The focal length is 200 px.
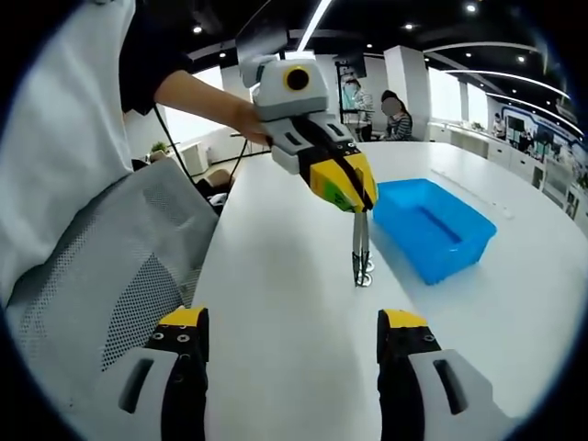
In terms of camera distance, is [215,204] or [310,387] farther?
[215,204]

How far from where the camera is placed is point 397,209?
214 millimetres

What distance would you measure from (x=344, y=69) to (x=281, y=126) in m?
2.12

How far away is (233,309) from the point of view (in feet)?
0.59

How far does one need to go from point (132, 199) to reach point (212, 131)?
4.66m

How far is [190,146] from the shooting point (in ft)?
11.37

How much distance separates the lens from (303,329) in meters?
0.15

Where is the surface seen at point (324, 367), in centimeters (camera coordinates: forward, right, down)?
(12.0, 2.3, 11.2)

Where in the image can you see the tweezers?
[361, 249]

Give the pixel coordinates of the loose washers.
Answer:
[365, 274]

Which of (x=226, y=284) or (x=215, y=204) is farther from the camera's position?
(x=215, y=204)

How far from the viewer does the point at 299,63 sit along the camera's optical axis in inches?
5.40

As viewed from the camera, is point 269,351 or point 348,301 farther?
point 348,301

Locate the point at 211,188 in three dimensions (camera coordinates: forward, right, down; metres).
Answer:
(1.040, -0.480, -0.205)

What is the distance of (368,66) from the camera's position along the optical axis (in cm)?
325.7

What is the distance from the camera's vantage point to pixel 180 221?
0.918 ft

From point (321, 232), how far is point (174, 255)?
219mm

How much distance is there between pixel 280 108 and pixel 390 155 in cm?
57.4

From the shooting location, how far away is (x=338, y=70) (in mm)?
1532
